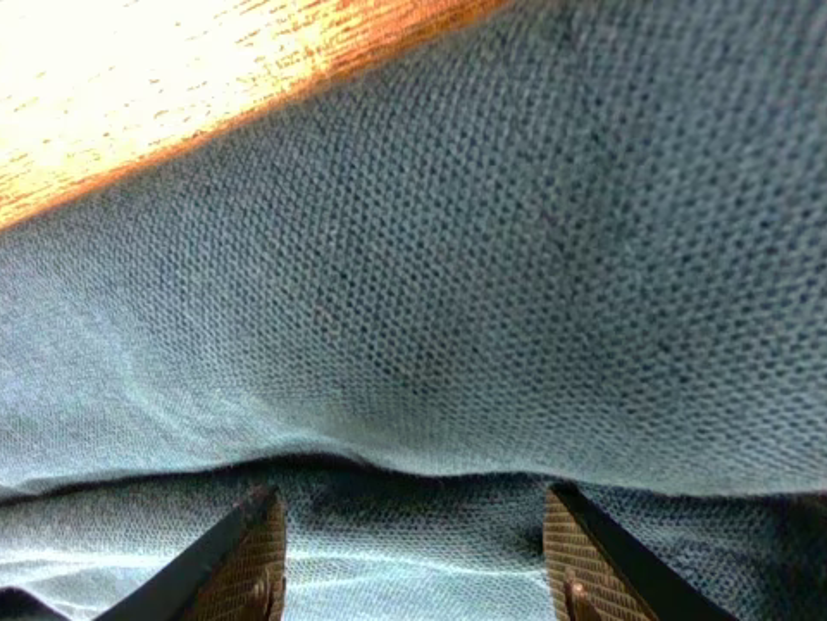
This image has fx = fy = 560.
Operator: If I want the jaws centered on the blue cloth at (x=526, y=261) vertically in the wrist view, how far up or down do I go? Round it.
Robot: Up 2 inches
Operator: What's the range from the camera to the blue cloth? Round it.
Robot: 3 inches
